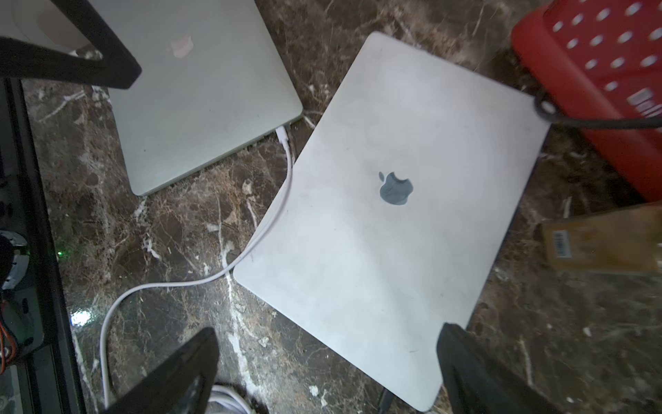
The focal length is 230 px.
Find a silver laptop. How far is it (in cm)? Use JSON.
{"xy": [212, 94], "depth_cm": 27.5}
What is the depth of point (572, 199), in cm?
23.0
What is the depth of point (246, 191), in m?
0.261
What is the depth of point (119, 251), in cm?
26.1
